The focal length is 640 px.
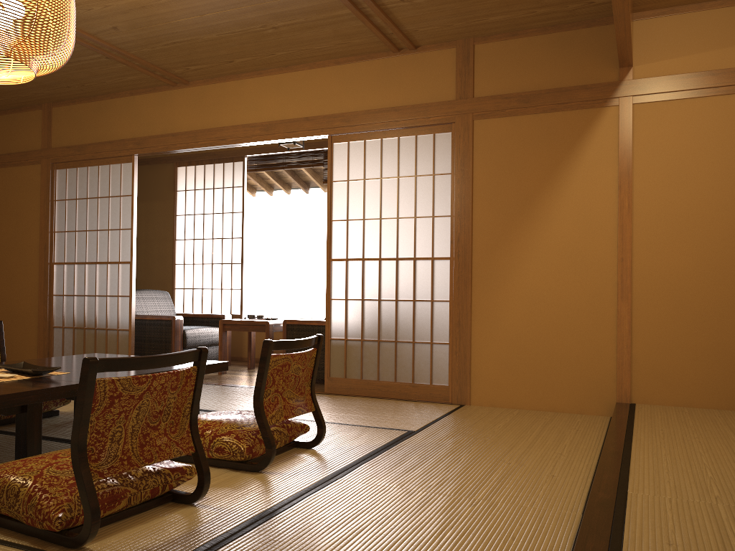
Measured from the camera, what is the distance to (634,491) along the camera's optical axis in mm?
2110

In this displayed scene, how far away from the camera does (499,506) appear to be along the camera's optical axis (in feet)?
7.30

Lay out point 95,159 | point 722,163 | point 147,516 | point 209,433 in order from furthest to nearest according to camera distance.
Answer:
point 95,159, point 722,163, point 209,433, point 147,516

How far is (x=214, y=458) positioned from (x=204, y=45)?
311 cm

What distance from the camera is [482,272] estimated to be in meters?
4.29

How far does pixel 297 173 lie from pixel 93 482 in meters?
6.75

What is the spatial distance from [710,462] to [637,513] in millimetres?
812

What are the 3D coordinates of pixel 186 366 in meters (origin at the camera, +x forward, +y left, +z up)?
(3.28, 0.93, -0.40)

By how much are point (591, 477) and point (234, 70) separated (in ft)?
13.1

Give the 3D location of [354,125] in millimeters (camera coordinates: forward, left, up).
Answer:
(4685, 98, 1195)

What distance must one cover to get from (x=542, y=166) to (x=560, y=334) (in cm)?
110

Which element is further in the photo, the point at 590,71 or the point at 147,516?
the point at 590,71

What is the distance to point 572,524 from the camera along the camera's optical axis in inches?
80.7

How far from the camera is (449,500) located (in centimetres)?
228

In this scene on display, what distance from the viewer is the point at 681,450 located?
106 inches

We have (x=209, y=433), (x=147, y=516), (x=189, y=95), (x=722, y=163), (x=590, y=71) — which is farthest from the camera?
(x=189, y=95)

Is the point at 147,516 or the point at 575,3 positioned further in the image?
the point at 575,3

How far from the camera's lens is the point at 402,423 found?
3651mm

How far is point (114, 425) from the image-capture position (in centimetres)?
189

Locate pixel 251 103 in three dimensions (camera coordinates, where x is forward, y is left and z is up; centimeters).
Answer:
(506, 92, 147)

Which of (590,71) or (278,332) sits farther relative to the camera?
(278,332)

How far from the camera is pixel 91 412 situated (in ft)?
6.00

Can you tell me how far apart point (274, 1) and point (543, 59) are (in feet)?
5.76
